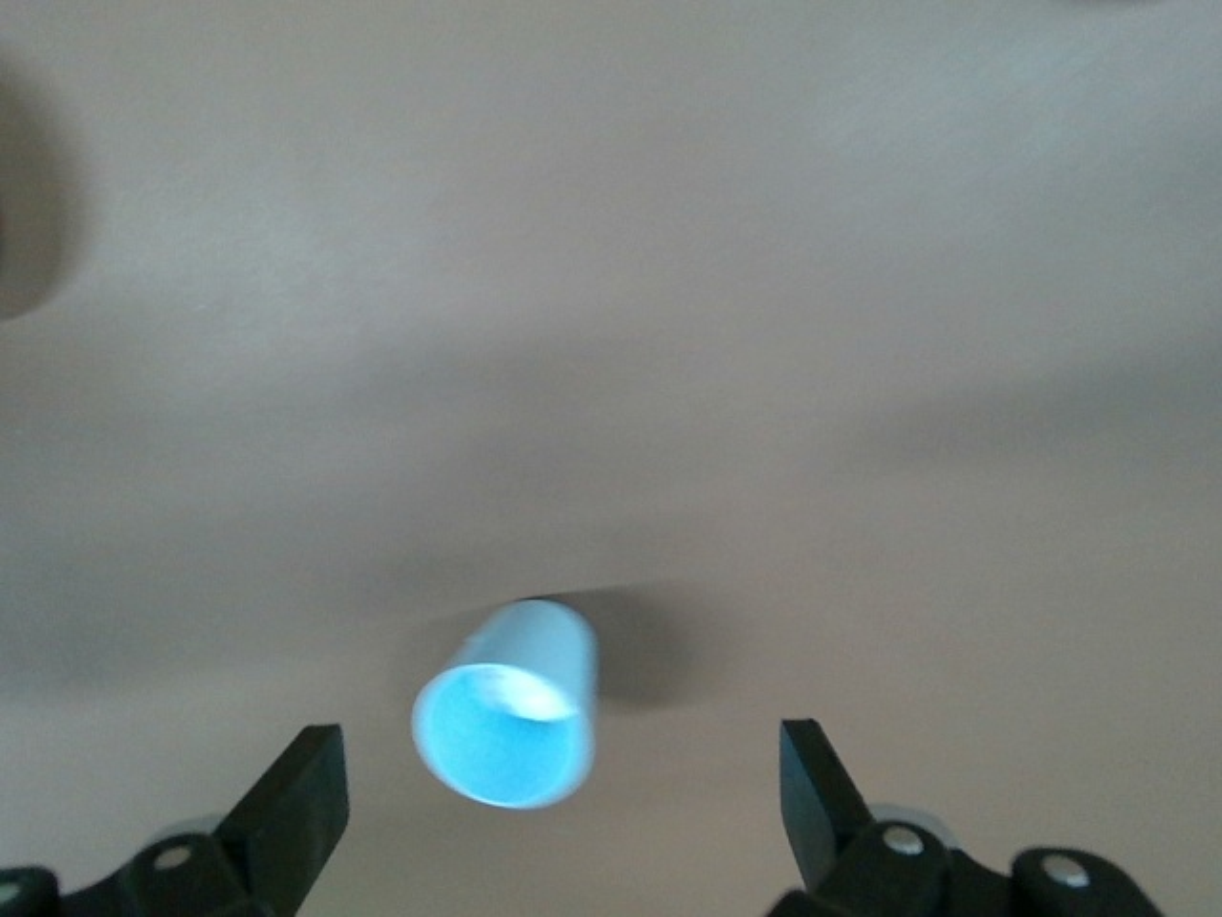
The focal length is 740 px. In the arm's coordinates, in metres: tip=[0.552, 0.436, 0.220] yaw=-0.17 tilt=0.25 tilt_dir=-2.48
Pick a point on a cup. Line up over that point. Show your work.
Cup: pixel (508, 732)
Going straight down, the gripper lands at: (660, 458)
Gap right in the image: about -0.065 m
Gap up in the image: about -0.118 m
Image right, in the arm's axes = (cos(yaw), sin(yaw)) = (cos(-0.17), sin(-0.17)) = (0.986, -0.169)
Image up, in the arm's axes = (-sin(yaw), cos(yaw)) = (0.169, 0.986)
Move = gap right * image right + gap up * image up = -0.065 * (0.986, -0.169) + (-0.118) * (0.169, 0.986) = (-0.084, -0.105) m
Target = tip + move = (0.552, 0.436) + (-0.084, -0.105) = (0.468, 0.331) m
Distance to move = sqrt((-0.084)^2 + (-0.105)^2) = 0.134 m
Lined up before moving (within 0.02 m)? 0.134 >= 0.02, so no
